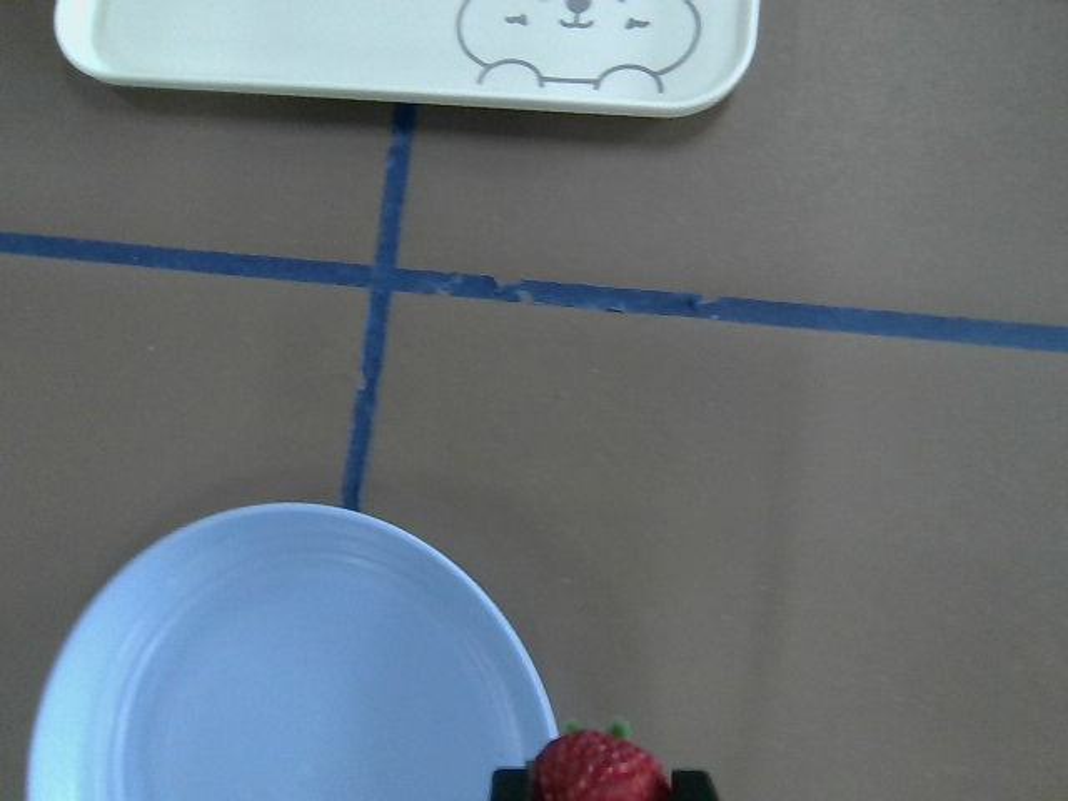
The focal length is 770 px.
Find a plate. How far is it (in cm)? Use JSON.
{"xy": [287, 651], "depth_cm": 30.7}
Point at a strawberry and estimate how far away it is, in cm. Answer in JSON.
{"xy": [588, 766], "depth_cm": 14.3}
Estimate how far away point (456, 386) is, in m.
0.316
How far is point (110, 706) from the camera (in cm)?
30.4
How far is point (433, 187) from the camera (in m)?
0.328
